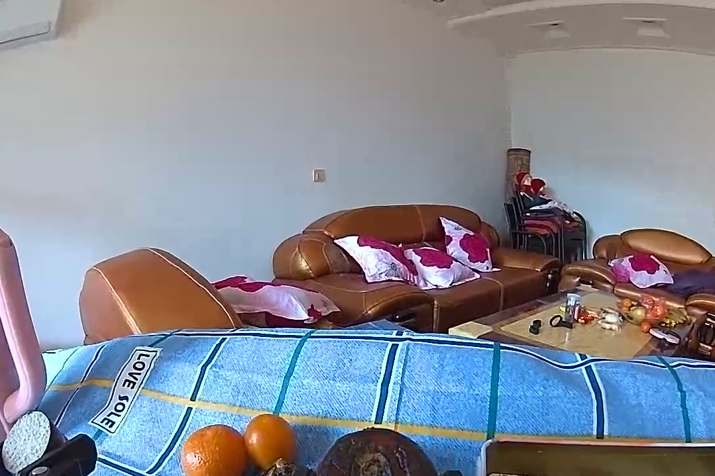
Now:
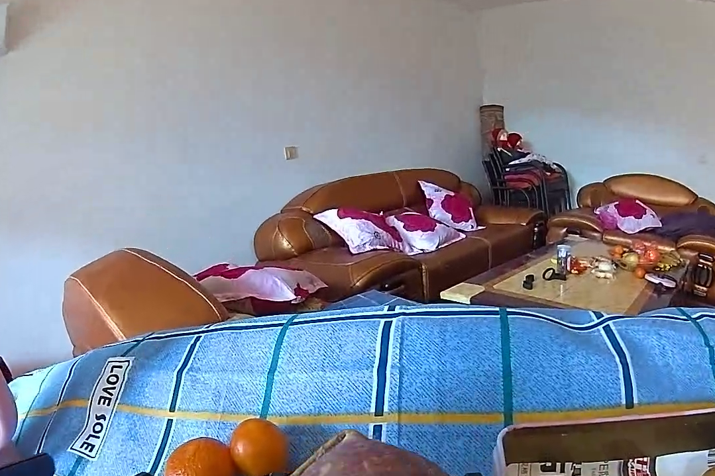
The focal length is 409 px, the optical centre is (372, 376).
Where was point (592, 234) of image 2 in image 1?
[604, 285]
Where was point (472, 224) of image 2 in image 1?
[487, 265]
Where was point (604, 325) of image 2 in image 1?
[586, 366]
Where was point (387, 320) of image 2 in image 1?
[394, 342]
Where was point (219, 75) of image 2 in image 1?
[259, 90]
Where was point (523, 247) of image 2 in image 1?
[534, 293]
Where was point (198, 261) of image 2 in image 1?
[216, 270]
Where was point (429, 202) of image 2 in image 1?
[447, 240]
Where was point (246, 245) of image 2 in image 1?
[266, 262]
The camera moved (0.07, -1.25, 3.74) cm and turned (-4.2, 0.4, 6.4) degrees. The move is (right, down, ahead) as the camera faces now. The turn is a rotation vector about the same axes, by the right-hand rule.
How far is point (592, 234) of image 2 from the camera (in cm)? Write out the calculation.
Match in image 1: (604, 285)
Lens distortion: too large to triangulate
Depth by eye ≈ 264.3 cm
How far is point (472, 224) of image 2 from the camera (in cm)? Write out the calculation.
Match in image 1: (487, 265)
Lens distortion: too large to triangulate
Depth by eye ≈ 276.7 cm
